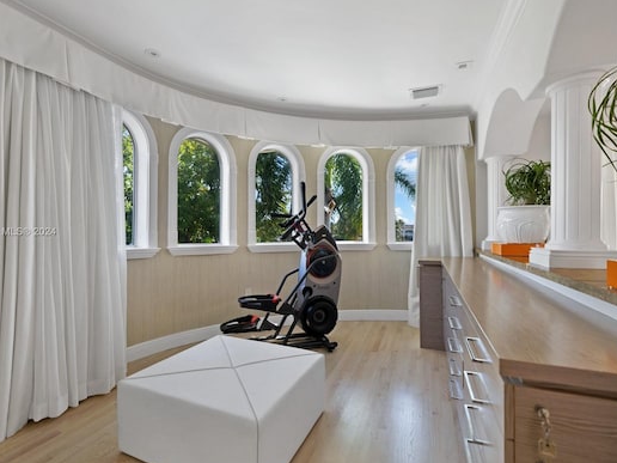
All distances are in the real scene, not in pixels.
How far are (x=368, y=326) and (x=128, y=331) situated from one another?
2608 mm

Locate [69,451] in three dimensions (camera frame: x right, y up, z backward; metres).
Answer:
(-1.25, -1.15, -1.78)

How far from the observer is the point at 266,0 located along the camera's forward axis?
211 cm

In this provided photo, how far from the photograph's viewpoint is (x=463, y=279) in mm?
2089

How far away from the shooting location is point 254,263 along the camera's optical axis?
4.11m

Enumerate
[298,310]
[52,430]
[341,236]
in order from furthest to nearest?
[341,236], [298,310], [52,430]

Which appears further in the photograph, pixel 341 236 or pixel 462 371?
pixel 341 236

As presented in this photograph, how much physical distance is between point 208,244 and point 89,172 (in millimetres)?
1509

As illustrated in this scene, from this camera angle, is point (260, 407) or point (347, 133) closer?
point (260, 407)

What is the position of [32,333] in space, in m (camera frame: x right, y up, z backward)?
(-1.66, -0.61, -2.03)

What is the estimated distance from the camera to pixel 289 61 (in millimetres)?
2895

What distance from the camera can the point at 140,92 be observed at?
2.81 m

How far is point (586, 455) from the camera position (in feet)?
2.31

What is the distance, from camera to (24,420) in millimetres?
1995

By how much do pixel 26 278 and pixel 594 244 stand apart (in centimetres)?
289

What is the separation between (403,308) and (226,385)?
325 centimetres

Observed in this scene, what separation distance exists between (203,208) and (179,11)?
2.04 meters

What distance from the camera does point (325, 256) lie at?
3.35 m

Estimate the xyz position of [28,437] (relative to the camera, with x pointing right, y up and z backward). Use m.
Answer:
(-1.58, -1.16, -1.89)

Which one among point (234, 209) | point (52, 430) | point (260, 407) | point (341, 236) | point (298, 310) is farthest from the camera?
point (341, 236)

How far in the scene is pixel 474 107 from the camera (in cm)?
398

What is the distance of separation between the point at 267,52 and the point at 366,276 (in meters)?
2.86

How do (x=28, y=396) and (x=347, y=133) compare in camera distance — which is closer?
(x=28, y=396)
